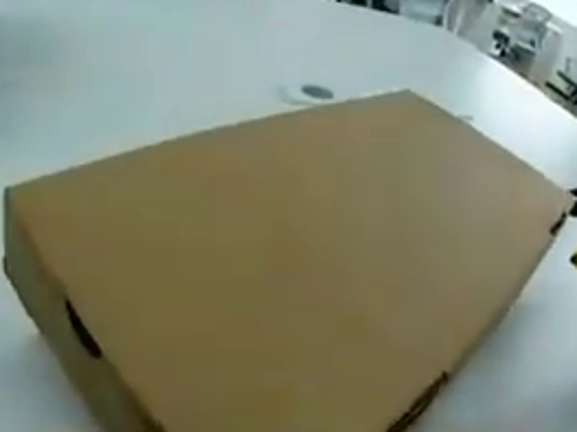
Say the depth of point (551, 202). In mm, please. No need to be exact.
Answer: 257 mm.
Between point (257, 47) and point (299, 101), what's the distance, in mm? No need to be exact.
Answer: 177 mm.
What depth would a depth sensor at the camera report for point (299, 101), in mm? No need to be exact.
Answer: 503 mm.
